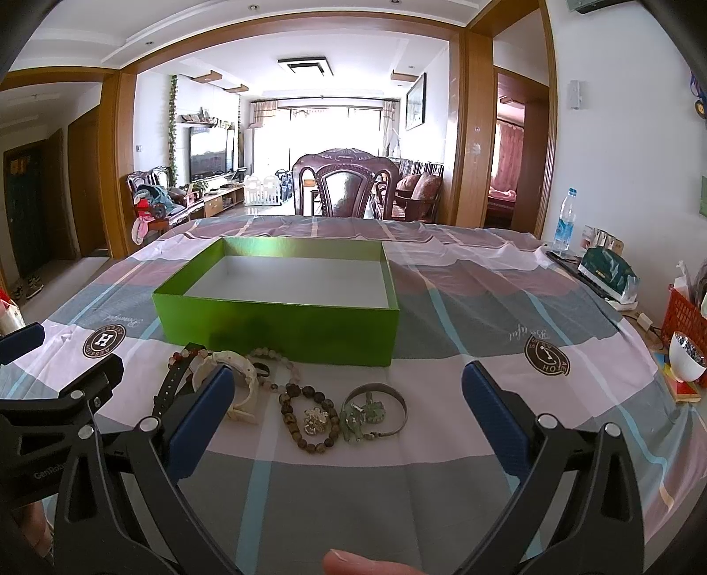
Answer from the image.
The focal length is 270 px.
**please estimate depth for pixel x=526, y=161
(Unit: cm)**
257.8

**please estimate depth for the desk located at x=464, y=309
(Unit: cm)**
39.2

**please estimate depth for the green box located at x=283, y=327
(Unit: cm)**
26.2

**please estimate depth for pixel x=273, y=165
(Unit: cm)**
538.5

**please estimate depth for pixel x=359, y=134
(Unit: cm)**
515.9

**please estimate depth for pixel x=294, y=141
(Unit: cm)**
520.4

